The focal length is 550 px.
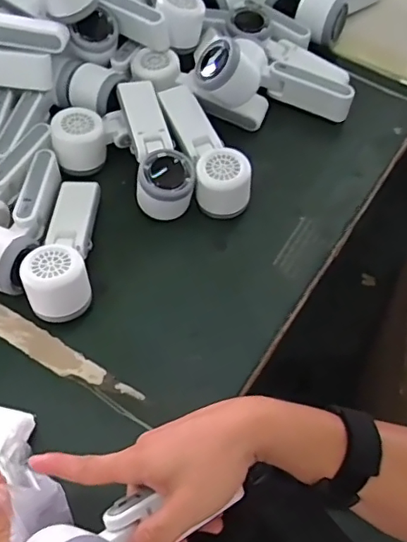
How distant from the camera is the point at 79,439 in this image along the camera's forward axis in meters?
0.468

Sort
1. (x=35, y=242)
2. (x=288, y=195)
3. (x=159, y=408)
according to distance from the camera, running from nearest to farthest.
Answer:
(x=159, y=408)
(x=35, y=242)
(x=288, y=195)

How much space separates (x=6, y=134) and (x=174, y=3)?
0.256 m

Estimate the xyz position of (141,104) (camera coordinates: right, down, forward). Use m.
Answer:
(-0.069, -0.183, 0.614)

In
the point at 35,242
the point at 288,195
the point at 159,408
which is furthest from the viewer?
the point at 288,195

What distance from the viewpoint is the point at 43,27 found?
0.613m

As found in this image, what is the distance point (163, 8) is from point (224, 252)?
0.990 feet

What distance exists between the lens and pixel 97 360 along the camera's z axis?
0.511m

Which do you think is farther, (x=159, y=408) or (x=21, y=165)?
(x=21, y=165)

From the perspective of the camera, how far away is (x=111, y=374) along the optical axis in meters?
0.501

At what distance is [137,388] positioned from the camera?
49.3 cm

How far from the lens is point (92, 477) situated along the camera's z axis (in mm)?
362

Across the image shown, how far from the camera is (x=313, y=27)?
71.3 cm

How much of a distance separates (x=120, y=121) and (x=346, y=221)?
276 millimetres

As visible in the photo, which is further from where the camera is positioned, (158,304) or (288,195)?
(288,195)

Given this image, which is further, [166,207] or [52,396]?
[166,207]

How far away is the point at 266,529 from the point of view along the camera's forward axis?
23.11 inches

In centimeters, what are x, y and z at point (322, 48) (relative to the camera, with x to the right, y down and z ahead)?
(15.7, -29.2, 73.8)

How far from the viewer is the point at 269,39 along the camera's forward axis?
0.704 metres

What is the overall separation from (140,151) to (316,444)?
365 mm

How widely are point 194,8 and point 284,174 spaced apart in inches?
9.04

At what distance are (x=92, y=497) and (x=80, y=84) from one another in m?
0.463

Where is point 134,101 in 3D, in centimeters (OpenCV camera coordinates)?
(-7.6, -18.6, 61.3)
